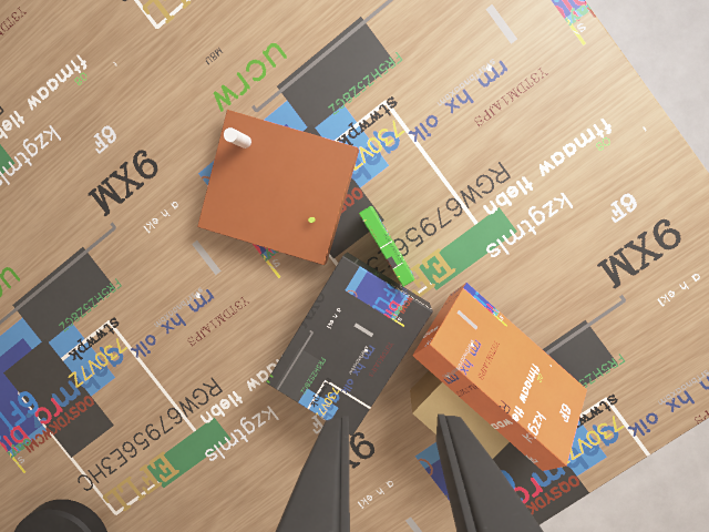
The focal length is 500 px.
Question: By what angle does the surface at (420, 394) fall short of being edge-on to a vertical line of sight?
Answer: 0°.

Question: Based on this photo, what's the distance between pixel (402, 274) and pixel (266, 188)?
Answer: 13.7 cm.

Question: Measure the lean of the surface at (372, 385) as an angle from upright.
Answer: 90°.

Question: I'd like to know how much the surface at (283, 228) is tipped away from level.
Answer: 0°.

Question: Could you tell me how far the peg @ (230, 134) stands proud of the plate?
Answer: 3.8 cm.

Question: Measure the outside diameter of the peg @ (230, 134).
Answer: 1.0 cm.

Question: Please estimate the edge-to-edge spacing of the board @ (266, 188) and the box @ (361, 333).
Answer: 1.0 cm.

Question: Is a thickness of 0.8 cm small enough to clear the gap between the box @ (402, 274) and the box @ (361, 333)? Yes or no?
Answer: No.

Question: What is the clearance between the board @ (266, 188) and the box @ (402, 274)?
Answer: 1.8 cm.

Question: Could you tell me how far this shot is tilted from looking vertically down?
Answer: 7°.

